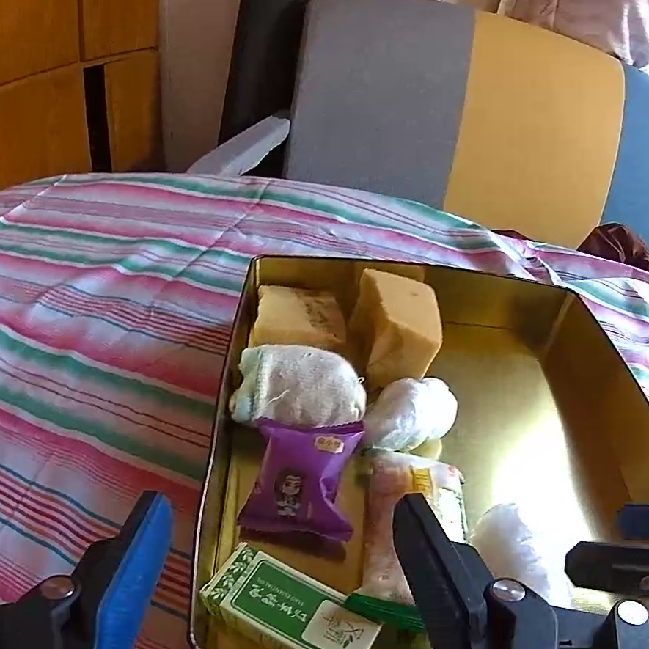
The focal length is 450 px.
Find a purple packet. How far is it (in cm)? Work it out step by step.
Pixel: (293, 496)
Edges: (294, 530), (305, 428)
Size in pixels = √((305 − 294)² + (530 − 428)²) = 103 px
Real size ≈ 5.1 cm
Distance = focal length × real size ÷ size in pixels = 450 × 5.1 ÷ 103 = 22.3 cm
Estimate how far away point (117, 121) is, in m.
1.003
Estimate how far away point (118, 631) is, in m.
0.073
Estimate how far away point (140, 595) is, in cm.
8.8
